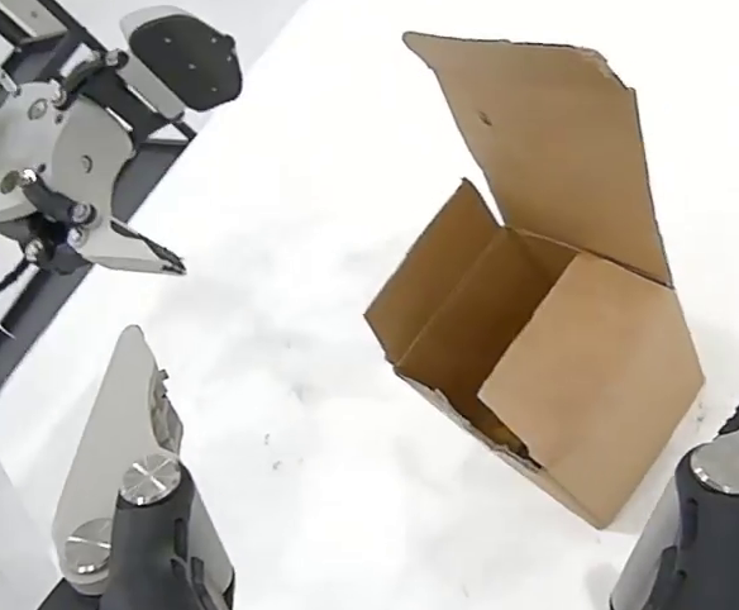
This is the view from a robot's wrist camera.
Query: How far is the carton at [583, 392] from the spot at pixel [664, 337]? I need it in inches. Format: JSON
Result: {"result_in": 1.4}
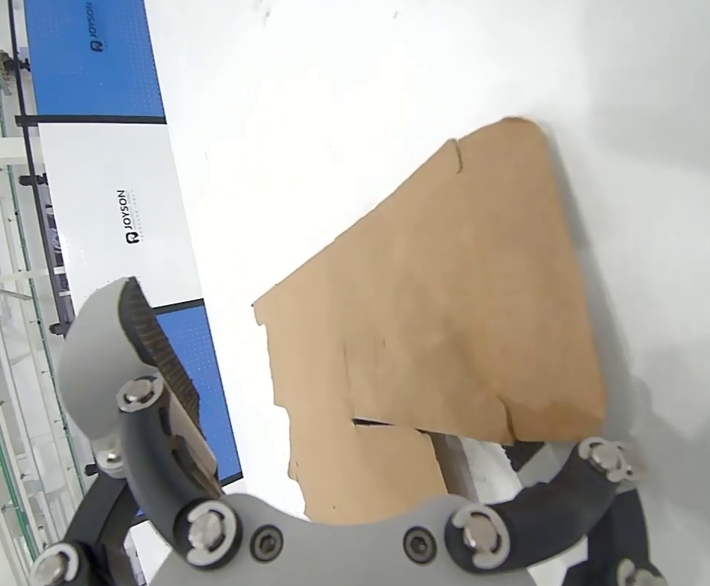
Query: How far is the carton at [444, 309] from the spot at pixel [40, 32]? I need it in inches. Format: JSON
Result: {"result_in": 132.0}
